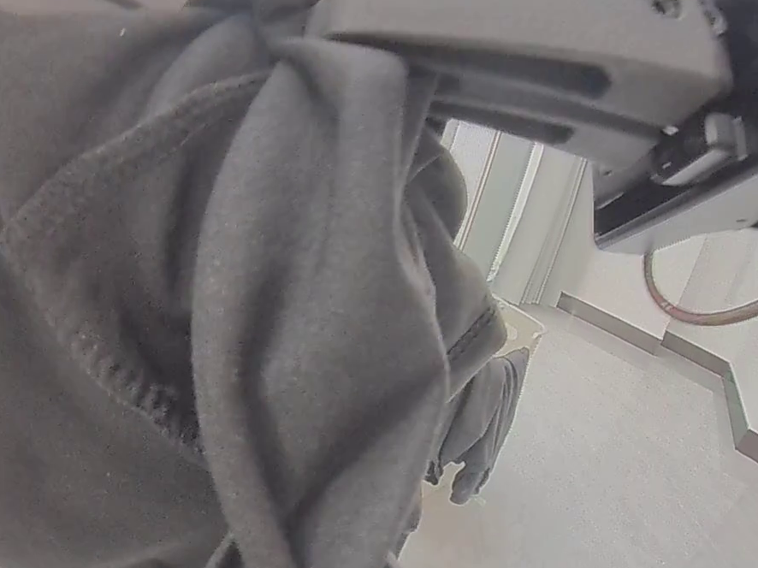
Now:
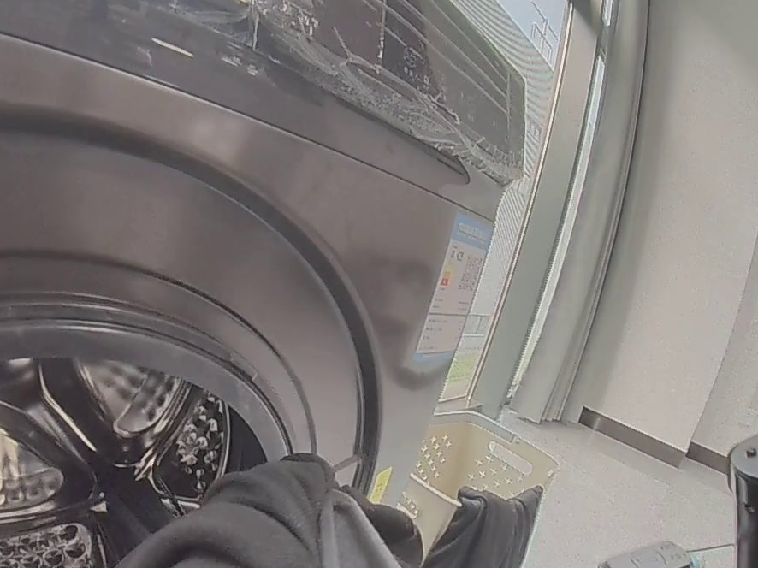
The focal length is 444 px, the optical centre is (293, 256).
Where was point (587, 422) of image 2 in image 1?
[565, 307]
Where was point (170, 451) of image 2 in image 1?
hidden
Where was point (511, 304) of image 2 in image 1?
[491, 186]
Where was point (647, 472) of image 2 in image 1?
[623, 358]
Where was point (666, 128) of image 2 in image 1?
hidden
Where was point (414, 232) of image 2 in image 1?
out of view
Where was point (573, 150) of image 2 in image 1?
hidden
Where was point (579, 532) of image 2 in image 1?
[560, 406]
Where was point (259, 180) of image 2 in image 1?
out of view
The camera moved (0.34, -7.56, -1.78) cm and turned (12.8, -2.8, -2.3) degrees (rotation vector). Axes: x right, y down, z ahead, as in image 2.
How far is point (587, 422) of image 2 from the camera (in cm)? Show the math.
Match in image 1: (565, 307)
Lens distortion: too large to triangulate
Estimated depth ~ 193.2 cm
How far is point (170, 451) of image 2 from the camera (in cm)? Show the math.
Match in image 1: hidden, so can't triangulate
Estimated depth ~ 55.7 cm
